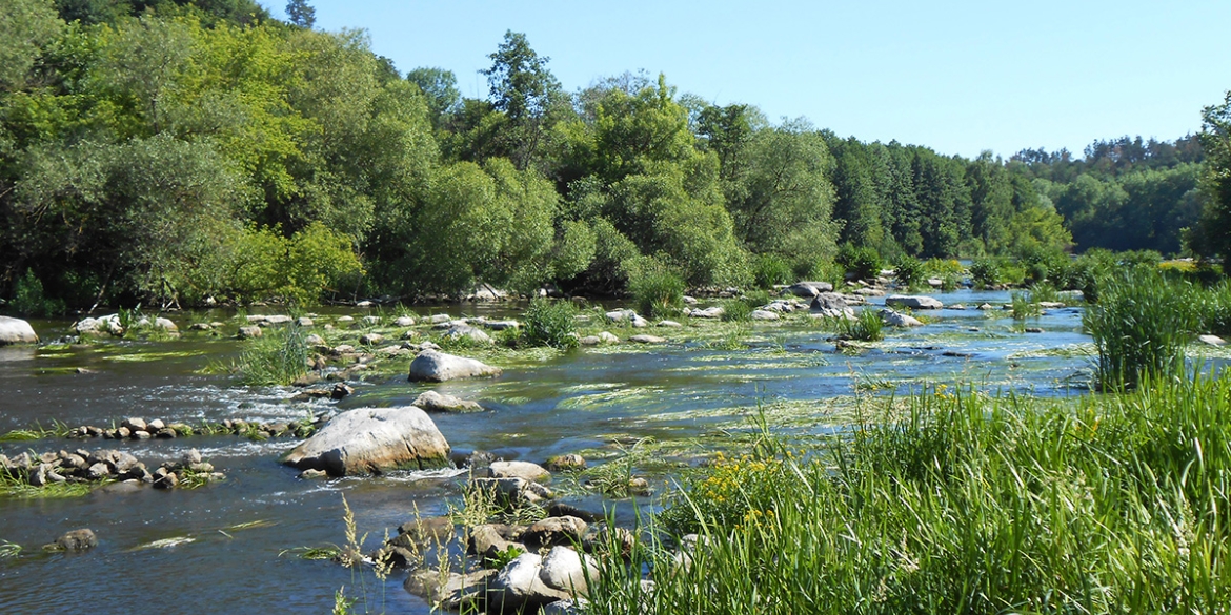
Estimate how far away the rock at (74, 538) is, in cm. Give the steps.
Opposite edges: (56, 545), (96, 536)
Physical span ~ 31.0 cm
Span in pixels = sqrt((96 - 56)**2 + (545 - 536)**2) = 41 px
Focal length ~ 930 px
Depth = focal length * physical span / span in pixels = 930 * 31.0 / 41 = 703.2 cm
